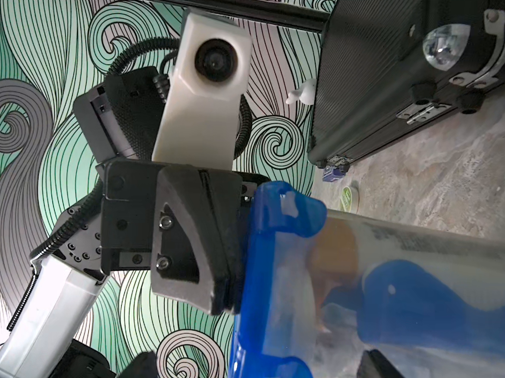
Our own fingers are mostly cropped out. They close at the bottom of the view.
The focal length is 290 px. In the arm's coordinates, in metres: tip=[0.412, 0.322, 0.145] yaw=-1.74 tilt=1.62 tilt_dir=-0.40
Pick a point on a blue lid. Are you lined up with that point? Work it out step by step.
Blue lid: at (302, 213)
Where the gripper would land if lowered vertically: (300, 376)
Error right in the image ≈ 0.045 m
Error up in the image ≈ 0.024 m
Image right, in the arm's axes = (cos(yaw), sin(yaw)) = (cos(-1.74), sin(-1.74)) = (-0.168, -0.986)
Image up, in the arm's axes = (-sin(yaw), cos(yaw)) = (0.986, -0.168)
Move = error right × image right + error up × image up = 0.045 × (-0.168, -0.986) + 0.024 × (0.986, -0.168) = (0.016, -0.048) m
New position = tip + move = (0.412, 0.322) + (0.016, -0.048) = (0.428, 0.274) m
Distance to move = √(0.016² + (-0.048)²) = 0.051 m
Lined up (within 0.02 m)? 0.051 ≥ 0.02, so no
